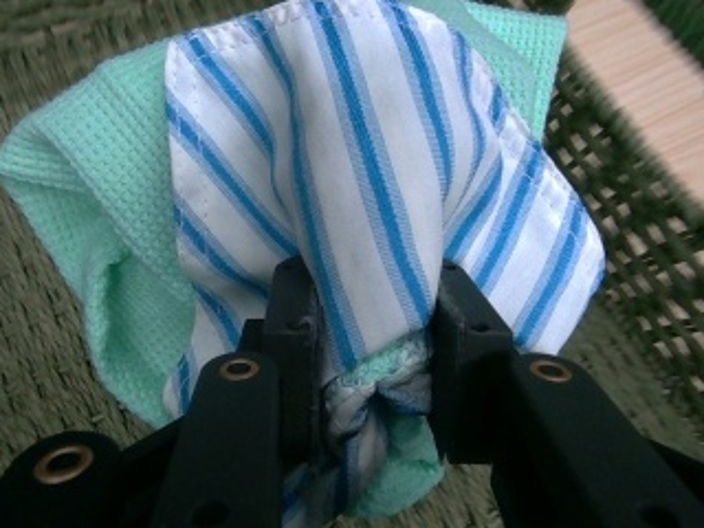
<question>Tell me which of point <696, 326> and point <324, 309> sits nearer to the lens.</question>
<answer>point <324, 309></answer>
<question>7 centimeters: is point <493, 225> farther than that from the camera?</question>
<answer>yes</answer>
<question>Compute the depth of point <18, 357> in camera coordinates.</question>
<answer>18.9 centimeters</answer>
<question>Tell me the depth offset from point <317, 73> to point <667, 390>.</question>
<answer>12.3 centimeters</answer>
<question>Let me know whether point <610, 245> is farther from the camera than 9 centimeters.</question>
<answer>yes</answer>
